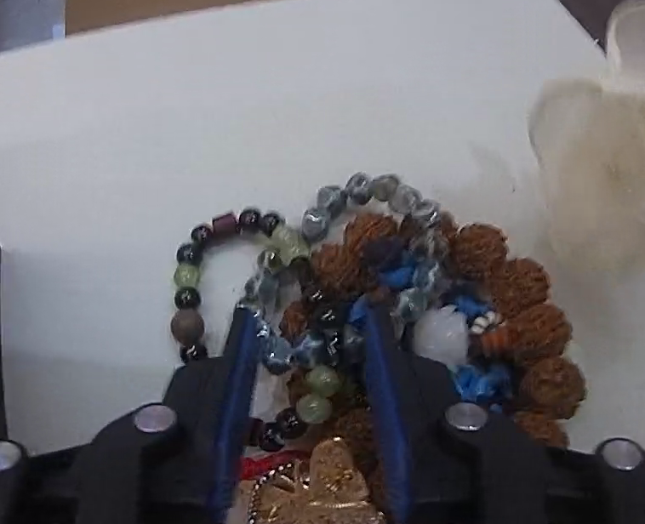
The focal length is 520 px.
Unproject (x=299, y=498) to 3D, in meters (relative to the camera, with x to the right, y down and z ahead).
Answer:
(-0.005, 0.060, 0.123)

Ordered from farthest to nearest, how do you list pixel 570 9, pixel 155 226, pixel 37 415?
pixel 570 9 > pixel 155 226 > pixel 37 415

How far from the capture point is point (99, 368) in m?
0.14

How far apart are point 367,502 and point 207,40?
7.22 inches

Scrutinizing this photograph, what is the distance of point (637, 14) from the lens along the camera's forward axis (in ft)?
0.35

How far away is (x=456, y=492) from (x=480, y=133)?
6.27 inches

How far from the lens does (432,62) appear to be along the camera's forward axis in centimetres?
21.3

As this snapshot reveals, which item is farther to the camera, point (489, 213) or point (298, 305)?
point (489, 213)

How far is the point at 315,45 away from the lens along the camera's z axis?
20.9 cm

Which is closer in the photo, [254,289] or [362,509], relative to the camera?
[362,509]

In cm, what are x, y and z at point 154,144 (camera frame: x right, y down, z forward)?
(-6.0, -4.1, 17.7)

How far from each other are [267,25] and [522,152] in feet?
0.40

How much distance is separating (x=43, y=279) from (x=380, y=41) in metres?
0.17

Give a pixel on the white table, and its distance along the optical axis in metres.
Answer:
(108,105), 0.181 metres

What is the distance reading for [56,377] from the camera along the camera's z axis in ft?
0.45

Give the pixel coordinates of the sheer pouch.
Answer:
(644, 131)

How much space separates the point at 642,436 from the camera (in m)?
0.15

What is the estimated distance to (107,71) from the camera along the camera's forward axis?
0.19 m

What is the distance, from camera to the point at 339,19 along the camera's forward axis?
8.58 inches
